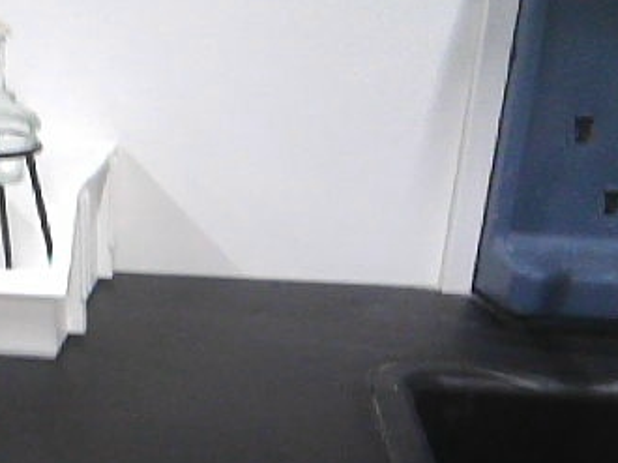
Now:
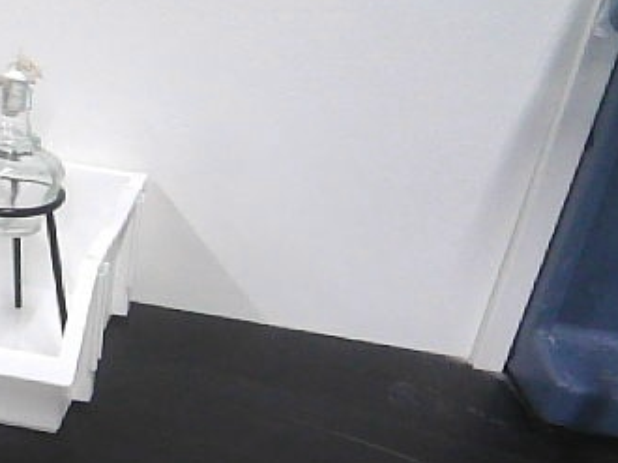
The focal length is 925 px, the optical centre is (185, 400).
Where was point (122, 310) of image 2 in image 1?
[107, 273]
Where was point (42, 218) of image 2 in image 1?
[23, 162]
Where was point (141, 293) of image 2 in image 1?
[123, 260]
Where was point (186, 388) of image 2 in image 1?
[174, 322]
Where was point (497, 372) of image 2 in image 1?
[465, 293]
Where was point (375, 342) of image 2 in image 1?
[348, 280]
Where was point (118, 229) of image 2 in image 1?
[95, 173]
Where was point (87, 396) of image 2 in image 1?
[81, 328]
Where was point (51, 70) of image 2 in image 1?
[20, 55]
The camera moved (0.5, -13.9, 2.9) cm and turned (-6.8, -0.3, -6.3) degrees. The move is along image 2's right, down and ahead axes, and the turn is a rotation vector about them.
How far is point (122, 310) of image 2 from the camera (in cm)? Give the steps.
Same point in image 1: (107, 273)
Lens distortion: small
Without the rotation = (107, 273) rotated by (6.8, 0.3, 6.3) degrees = (131, 151)
Shift in y = 151 - 310 = -159 px
Pixels from centre = 151 - 400 = -249 px
Depth = (focal length * move down - pixels from centre * move ahead) / shift = (925 * (-13.9) - (-249) * 2.9) / (-159) = (-12857.5 - (-722.1)) / (-159) = -12135.4 / (-159) = 76.3 cm
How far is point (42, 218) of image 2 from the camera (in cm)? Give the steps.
Same point in image 1: (23, 162)
Lens distortion: small
Without the rotation = (23, 162) rotated by (6.8, 0.3, 6.3) degrees = (56, 24)
Shift in y = 24 - 218 = -194 px
Pixels from centre = 24 - 400 = -376 px
Depth = (focal length * move down - pixels from centre * move ahead) / shift = (925 * (-13.9) - (-376) * 2.9) / (-194) = (-12857.5 - (-1090.4)) / (-194) = -11767.1 / (-194) = 60.7 cm
